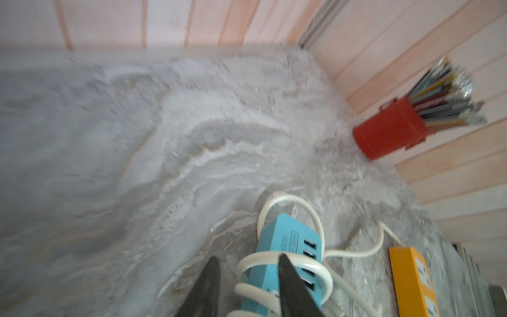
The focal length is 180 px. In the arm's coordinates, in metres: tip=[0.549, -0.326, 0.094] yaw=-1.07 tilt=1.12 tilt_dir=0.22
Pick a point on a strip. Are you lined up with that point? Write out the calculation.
Strip: at (285, 236)
Spot straight below the gripper: (206, 270)
Gap right in the image ≈ 0.049 m
Gap up in the image ≈ 0.022 m
Image right, in the arm's axes = (cos(yaw), sin(yaw)) = (cos(-1.07), sin(-1.07)) = (0.480, -0.877)
Image up, in the arm's axes = (-sin(yaw), cos(yaw)) = (0.877, 0.480)
Move = gap right × image right + gap up × image up = 0.049 × (0.480, -0.877) + 0.022 × (0.877, 0.480) = (0.043, -0.032) m
New position = tip + move = (0.549, -0.326) + (0.043, -0.032) = (0.592, -0.358) m
Distance to move = √(0.043² + (-0.032)²) = 0.054 m
Lined up (within 0.02 m)? 0.054 ≥ 0.02, so no
